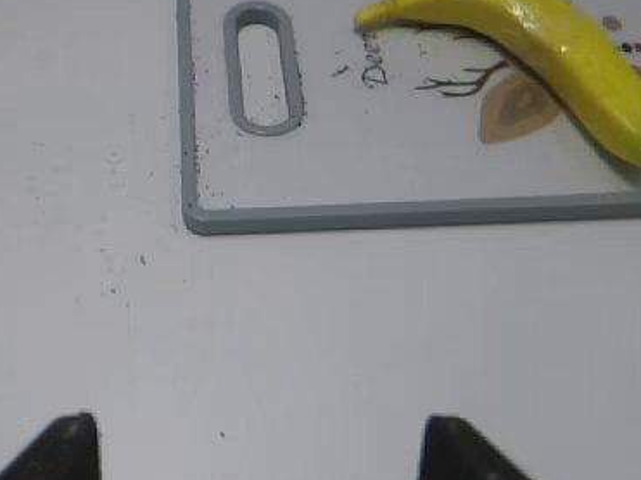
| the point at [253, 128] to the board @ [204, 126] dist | 1 in |
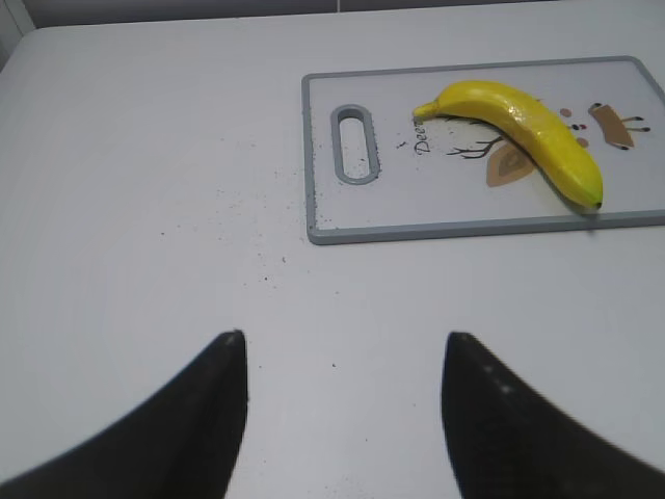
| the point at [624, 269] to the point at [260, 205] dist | 12 in |
